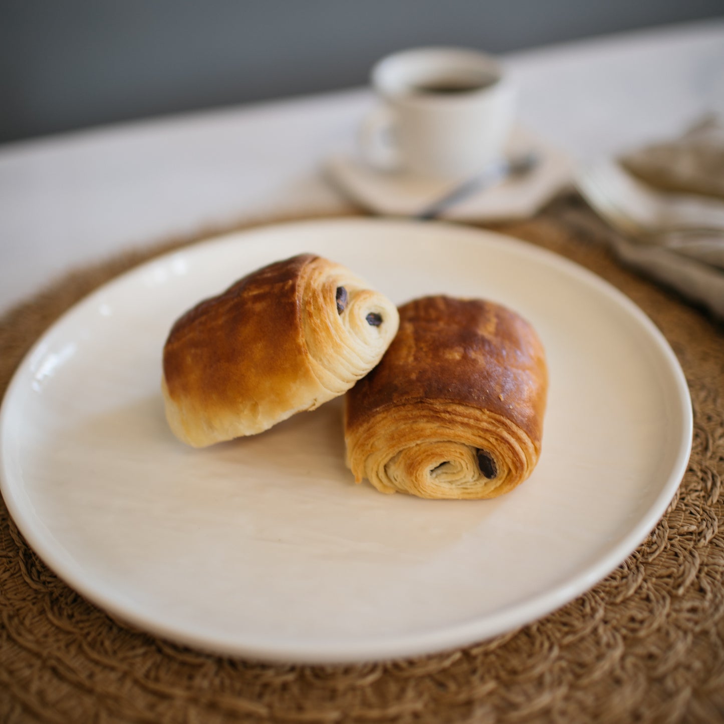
**Question:** Depth estimate for the small white dish at pixel x=470, y=208, please.
a. 600mm
b. 341mm
**Answer:** a.

**Question:** Find the depth of the metal spoon at pixel x=479, y=183.
a. 318mm
b. 611mm
**Answer:** b.

**Question:** How far away from the viewer does the golden brown pastry at pixel x=272, y=349 sit?
a. 432mm
b. 198mm
c. 91mm
**Answer:** a.

**Question:** the depth at the cup handle at pixel x=380, y=139?
a. 640mm
b. 1284mm
**Answer:** a.

